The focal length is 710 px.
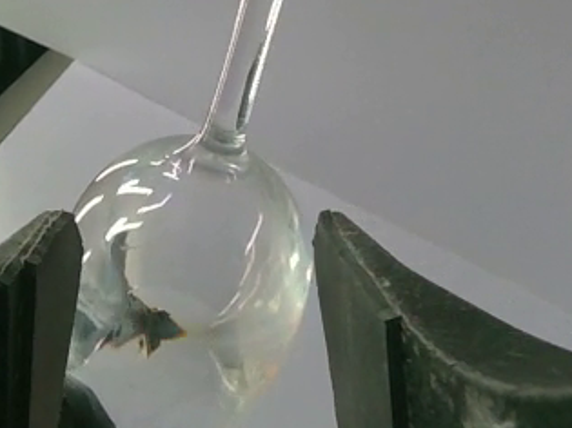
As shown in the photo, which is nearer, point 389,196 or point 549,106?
point 549,106

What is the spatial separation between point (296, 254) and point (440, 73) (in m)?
0.607

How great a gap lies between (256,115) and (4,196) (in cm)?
34.1

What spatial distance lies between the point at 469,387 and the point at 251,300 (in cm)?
11.9

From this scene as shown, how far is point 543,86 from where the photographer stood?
71.3 cm

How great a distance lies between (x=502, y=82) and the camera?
729 millimetres

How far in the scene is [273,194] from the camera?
0.180 meters

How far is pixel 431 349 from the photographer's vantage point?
80 mm

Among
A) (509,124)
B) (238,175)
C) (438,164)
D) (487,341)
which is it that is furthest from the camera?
(438,164)

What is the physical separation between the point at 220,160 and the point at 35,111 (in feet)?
2.795

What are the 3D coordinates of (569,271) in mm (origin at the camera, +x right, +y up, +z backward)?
(349, -68, -926)

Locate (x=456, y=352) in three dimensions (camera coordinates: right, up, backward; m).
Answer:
(0.018, -0.015, -0.079)

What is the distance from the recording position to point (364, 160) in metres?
0.914

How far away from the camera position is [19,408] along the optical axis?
0.347 feet

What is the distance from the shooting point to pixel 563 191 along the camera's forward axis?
0.818 metres

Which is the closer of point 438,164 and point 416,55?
point 416,55

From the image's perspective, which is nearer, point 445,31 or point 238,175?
point 238,175

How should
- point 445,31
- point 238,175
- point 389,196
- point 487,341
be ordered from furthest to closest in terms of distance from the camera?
1. point 389,196
2. point 445,31
3. point 238,175
4. point 487,341

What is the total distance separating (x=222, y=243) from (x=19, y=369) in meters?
0.077

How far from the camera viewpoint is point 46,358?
0.122 m

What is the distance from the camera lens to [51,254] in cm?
12.3

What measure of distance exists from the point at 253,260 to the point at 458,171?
0.716 meters

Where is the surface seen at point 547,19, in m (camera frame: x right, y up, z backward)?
(0.236, 0.178, -0.651)
